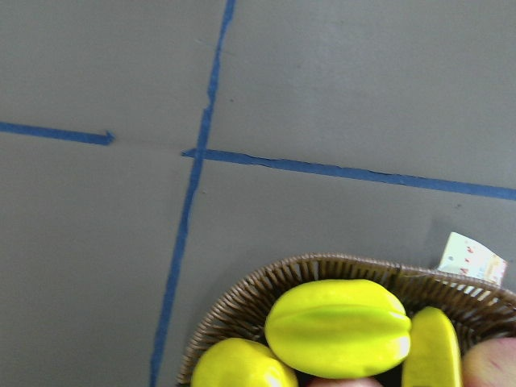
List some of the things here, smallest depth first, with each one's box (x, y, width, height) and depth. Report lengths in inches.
- yellow round fruit: [191, 338, 107, 49], 9.9 in
- yellow banana: [402, 306, 60, 81], 10.0 in
- brown wicker basket: [177, 253, 339, 132], 11.6 in
- white paper tag: [437, 232, 70, 53], 11.8 in
- blue tape strip: [149, 0, 86, 387], 13.0 in
- blue tape strip: [182, 149, 334, 52], 13.4 in
- blue tape strip: [0, 122, 114, 24], 14.4 in

